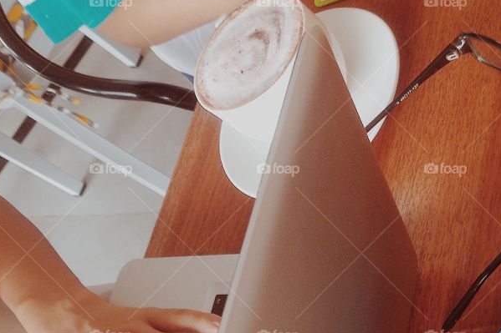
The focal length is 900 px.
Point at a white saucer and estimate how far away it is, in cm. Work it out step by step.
Pixel: (361, 82)
Endpoints: (228, 178), (391, 32)
Span in the image = sqrt((391 - 228)**2 + (178 - 32)**2) = 219 px
Physical span ~ 12.5 cm
Distance from the camera = focal length * physical span / span in the image = 900 * 12.5 / 219 = 51.4 cm
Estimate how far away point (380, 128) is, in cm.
49.9
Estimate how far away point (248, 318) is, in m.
0.30
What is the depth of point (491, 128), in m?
0.47
